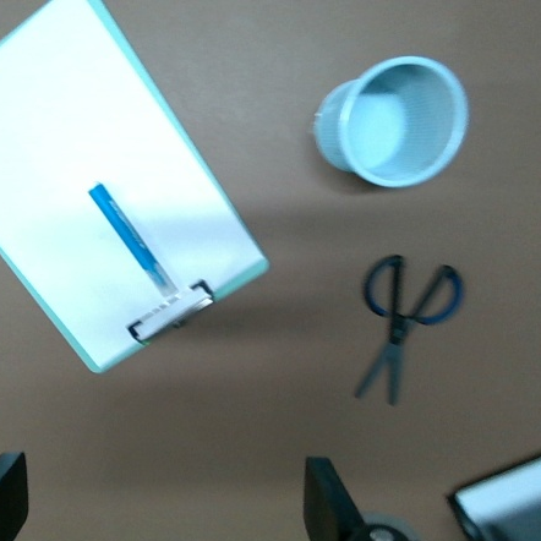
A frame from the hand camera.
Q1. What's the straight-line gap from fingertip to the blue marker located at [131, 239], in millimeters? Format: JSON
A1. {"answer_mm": 319}

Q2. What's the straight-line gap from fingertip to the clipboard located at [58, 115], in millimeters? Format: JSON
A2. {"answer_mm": 378}

